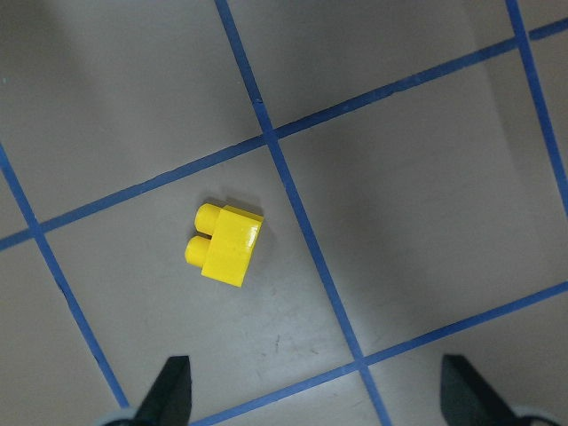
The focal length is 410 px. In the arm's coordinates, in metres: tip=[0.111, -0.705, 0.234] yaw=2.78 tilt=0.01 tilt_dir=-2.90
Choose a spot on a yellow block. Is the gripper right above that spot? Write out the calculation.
Yellow block: pixel (226, 245)
Where the gripper would land: (299, 247)
Gap right in the image ≈ -0.065 m
Gap up in the image ≈ 0.010 m
Image right, in the arm's axes = (cos(yaw), sin(yaw)) = (cos(2.78), sin(2.78)) = (-0.935, 0.354)
Image up, in the arm's axes = (-sin(yaw), cos(yaw)) = (-0.354, -0.935)
Move = gap right * image right + gap up * image up = -0.065 * (-0.935, 0.354) + 0.010 * (-0.354, -0.935) = (0.057, -0.032) m
New position = tip + move = (0.111, -0.705) + (0.057, -0.032) = (0.168, -0.737) m
Length of the move = sqrt(0.057^2 + (-0.032)^2) = 0.065 m
Lined up (within 0.02 m)? 0.065 >= 0.02, so no
